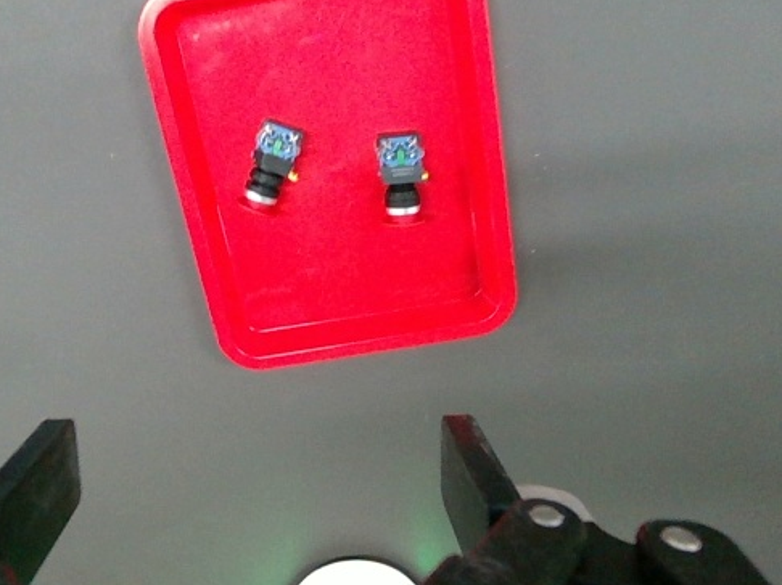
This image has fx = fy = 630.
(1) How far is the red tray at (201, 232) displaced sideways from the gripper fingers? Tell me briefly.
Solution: It's 75 mm to the left.
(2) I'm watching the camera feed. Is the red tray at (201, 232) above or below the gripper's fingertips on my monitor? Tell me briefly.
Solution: In the 2D image, the red tray at (201, 232) is above the gripper's fingertips.
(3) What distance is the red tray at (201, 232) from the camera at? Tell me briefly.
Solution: It's roughly 531 mm from the lens.
